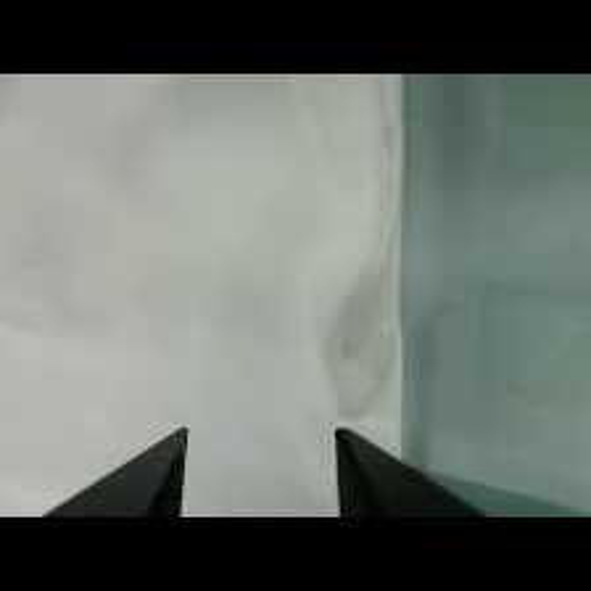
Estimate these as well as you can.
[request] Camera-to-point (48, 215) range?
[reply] Point (48, 215) sits about 0.237 m away.
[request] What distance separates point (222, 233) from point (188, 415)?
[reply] About 0.107 m apart.
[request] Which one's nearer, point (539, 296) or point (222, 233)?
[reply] Point (539, 296) is nearer the lens.
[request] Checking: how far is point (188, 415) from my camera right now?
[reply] It's about 0.276 m away.
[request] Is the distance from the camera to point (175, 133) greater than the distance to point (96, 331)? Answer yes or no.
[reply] No
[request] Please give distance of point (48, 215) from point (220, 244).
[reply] That's roughly 0.079 m.
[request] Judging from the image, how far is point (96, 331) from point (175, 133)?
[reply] It comes to 0.116 m.
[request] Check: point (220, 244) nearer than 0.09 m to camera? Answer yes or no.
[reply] No
